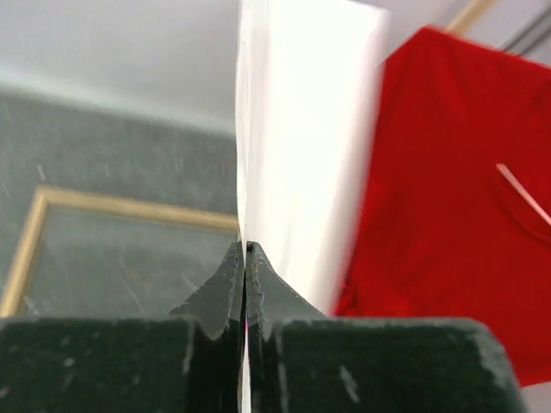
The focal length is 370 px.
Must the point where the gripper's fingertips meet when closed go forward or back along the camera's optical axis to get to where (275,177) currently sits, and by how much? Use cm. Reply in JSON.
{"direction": "forward", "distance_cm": 11.7}

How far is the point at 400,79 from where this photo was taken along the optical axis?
1.570 feet

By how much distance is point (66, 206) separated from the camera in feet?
1.781

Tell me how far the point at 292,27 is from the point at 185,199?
16.17 inches

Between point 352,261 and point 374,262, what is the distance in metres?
0.044

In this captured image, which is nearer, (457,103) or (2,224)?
(457,103)

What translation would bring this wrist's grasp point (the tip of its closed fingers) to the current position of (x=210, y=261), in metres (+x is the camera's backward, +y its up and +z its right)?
(-0.435, -0.069, -0.092)

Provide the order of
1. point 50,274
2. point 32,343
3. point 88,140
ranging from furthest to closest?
point 88,140, point 50,274, point 32,343

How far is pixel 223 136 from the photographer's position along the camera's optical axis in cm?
71.4

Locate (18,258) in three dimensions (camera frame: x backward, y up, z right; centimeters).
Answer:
(-48.5, -7.2, -35.4)

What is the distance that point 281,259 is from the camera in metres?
0.270

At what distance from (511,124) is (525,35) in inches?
11.47

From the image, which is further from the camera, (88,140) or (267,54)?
(88,140)

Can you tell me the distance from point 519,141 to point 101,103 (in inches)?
24.58

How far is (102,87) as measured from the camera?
639 millimetres

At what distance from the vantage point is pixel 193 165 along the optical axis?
0.661 meters

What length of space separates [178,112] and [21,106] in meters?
0.259

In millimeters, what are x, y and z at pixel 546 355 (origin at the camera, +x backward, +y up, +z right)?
(-450, -173, 312)

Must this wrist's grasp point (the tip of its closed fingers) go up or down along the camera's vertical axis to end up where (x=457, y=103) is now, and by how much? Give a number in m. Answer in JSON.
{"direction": "up", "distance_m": 0.133}

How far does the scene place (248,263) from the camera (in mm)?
115

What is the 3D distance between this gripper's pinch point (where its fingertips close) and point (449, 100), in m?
0.383

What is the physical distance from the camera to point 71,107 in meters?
0.617

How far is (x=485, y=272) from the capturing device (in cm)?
47.4

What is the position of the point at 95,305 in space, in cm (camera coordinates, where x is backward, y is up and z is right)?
(-50.2, -13.8, -25.3)

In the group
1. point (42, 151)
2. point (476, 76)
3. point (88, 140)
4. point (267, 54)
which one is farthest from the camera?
point (88, 140)

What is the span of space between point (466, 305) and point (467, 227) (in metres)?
0.109

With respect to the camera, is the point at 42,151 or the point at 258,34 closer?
the point at 258,34
